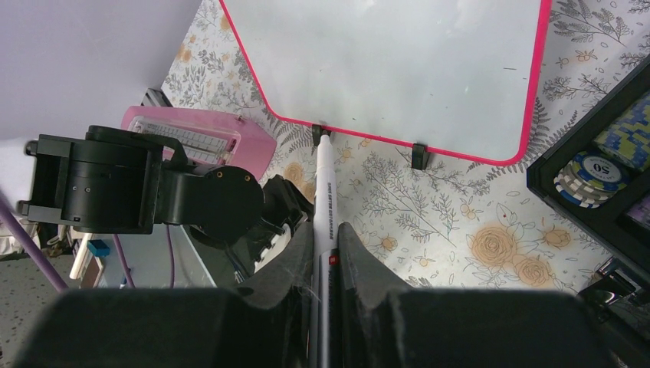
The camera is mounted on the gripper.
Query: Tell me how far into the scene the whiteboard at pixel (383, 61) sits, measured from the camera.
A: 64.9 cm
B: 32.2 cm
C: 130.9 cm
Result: B: 32.2 cm
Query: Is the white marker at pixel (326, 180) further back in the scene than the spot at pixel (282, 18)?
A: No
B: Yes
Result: A: No
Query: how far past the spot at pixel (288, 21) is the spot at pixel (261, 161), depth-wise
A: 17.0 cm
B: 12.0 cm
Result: A: 17.0 cm
